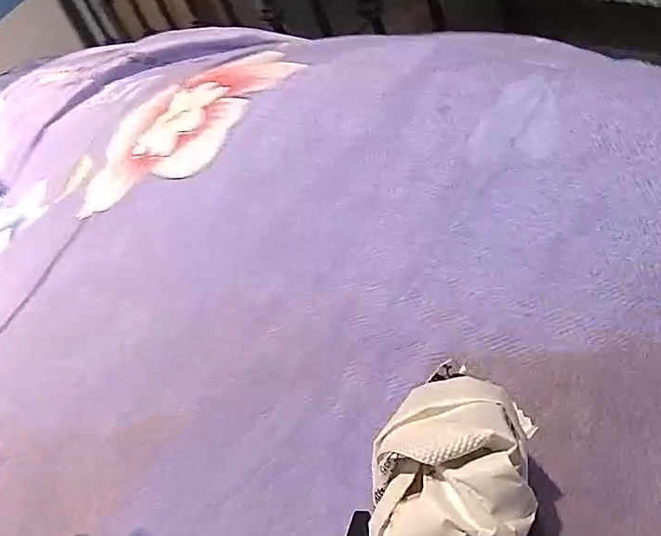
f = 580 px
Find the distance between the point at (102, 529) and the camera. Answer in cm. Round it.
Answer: Roughly 17 cm.
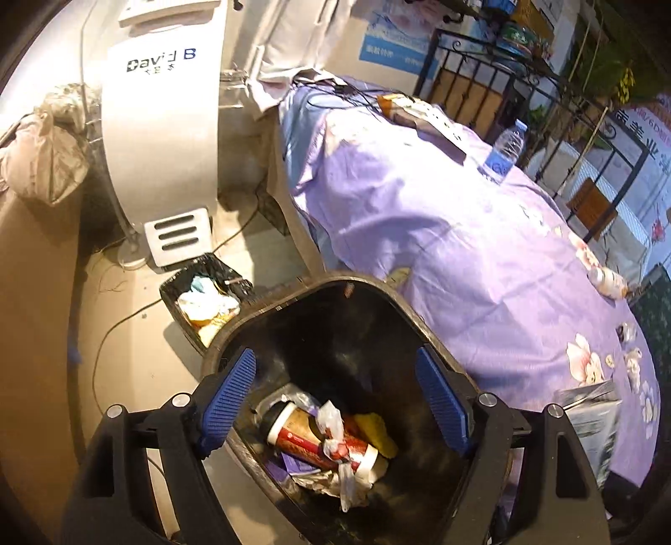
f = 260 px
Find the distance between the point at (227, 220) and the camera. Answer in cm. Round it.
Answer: Roughly 110 cm.
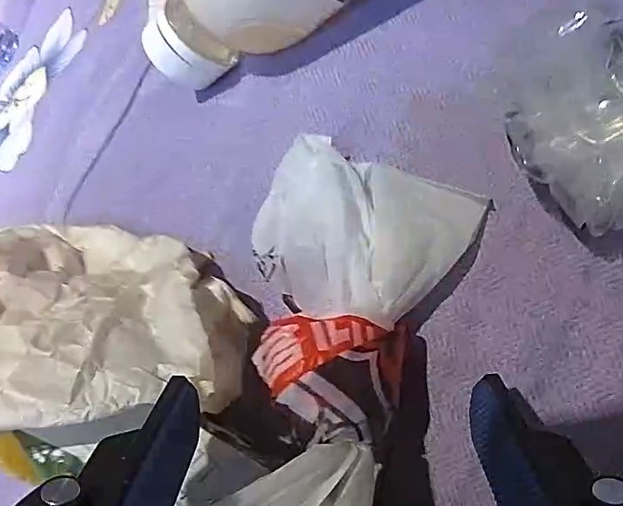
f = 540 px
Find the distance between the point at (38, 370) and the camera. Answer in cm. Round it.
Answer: Roughly 12 cm.
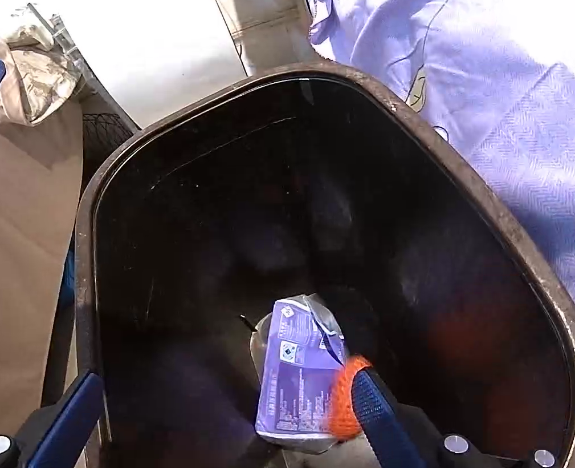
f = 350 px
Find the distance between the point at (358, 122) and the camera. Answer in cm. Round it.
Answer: Roughly 22 cm.
